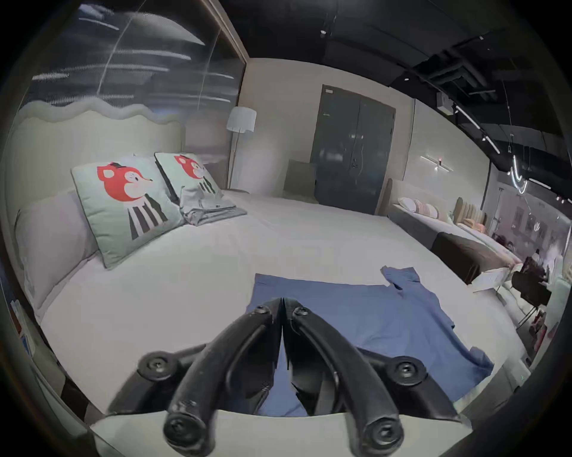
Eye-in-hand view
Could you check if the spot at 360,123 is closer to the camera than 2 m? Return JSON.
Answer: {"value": false}
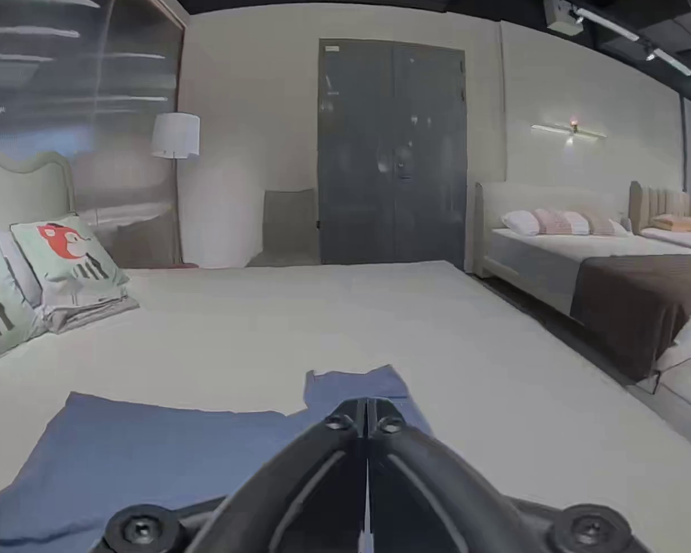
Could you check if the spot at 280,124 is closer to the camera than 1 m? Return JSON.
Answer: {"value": false}
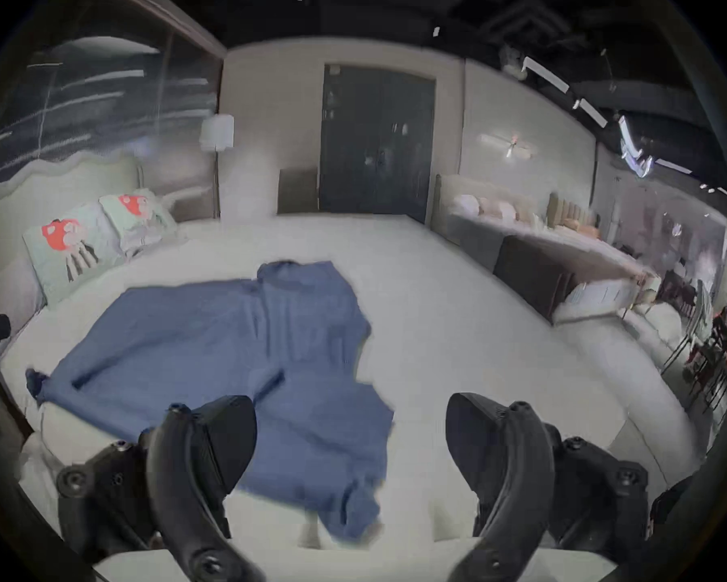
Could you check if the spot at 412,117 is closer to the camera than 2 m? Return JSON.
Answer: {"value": false}
